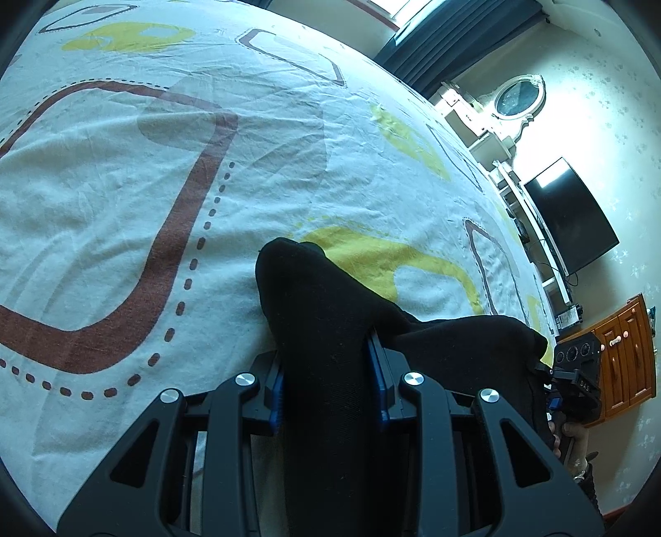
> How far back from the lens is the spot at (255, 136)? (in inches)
7.1 inches.
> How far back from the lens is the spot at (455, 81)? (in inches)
83.2 inches.
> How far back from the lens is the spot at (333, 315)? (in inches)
4.2 inches.
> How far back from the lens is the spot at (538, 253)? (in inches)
54.2 inches.
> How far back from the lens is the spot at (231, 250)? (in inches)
5.0 inches.
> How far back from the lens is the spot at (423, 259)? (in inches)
9.2 inches.
